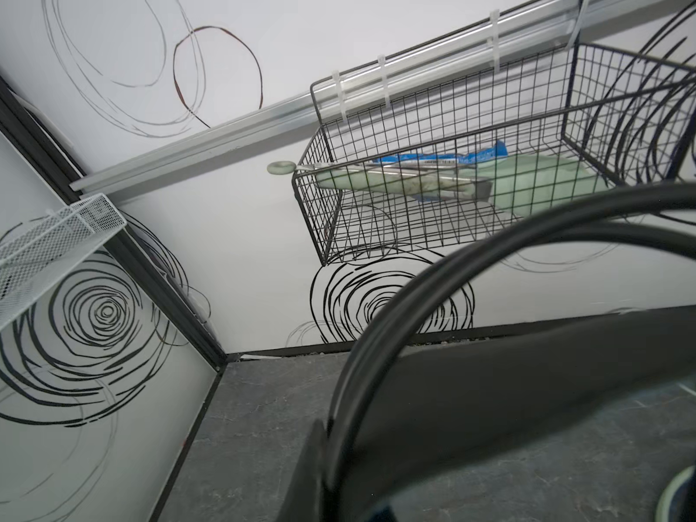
Question: Which is further into the scene, the surface at (150, 340) or the surface at (559, 212)?
Answer: The surface at (150, 340).

Question: The surface at (678, 457) — depth? Roughly is fine.
Answer: Around 34cm.

Question: Compute the depth of the surface at (489, 172) in camera coordinates. Roughly is fine.
Answer: Around 24cm.

Question: I need to know which of the surface at (80, 112) and the surface at (385, 179) is farther from the camera.
Answer: The surface at (80, 112).

Question: Give me the range from the camera to the surface at (18, 441). Roughly is fine.
Answer: Around 36cm.

Question: Using depth, how far is the surface at (559, 212) from the surface at (80, 112)? Roughly is fine.
Answer: Around 59cm.

